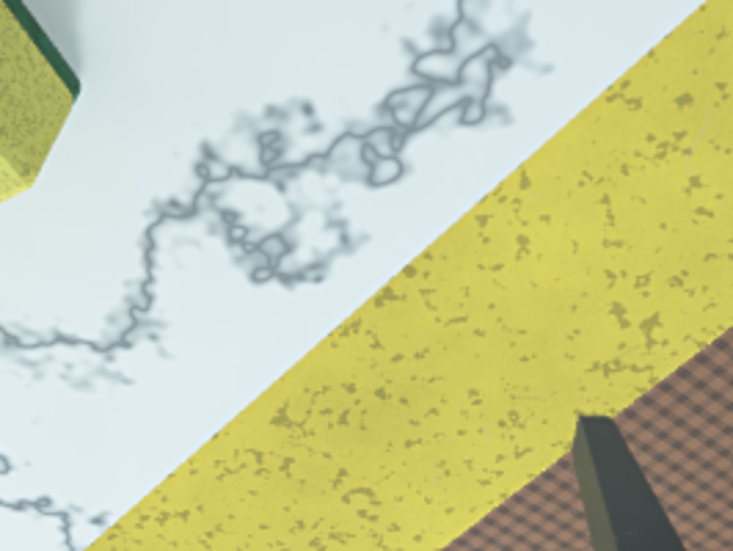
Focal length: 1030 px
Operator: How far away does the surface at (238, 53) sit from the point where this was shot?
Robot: The distance between the camera and the surface at (238, 53) comes out to 21.2 centimeters.
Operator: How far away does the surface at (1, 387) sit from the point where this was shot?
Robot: The distance between the camera and the surface at (1, 387) comes out to 26.6 centimeters.
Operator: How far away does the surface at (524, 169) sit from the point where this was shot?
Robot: The distance between the camera and the surface at (524, 169) comes out to 22.8 centimeters.
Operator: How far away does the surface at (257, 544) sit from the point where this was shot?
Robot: The distance between the camera and the surface at (257, 544) comes out to 30.2 centimeters.
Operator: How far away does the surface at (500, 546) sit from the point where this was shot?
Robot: The distance between the camera and the surface at (500, 546) comes out to 126.6 centimeters.
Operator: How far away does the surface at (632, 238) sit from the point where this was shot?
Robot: The distance between the camera and the surface at (632, 238) comes out to 23.8 centimeters.
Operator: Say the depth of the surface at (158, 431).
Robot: In this image, the depth of the surface at (158, 431) is roughly 27.5 centimeters.
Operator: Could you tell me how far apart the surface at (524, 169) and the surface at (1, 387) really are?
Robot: Straight-line distance, the surface at (524, 169) to the surface at (1, 387): 14.5 centimeters.
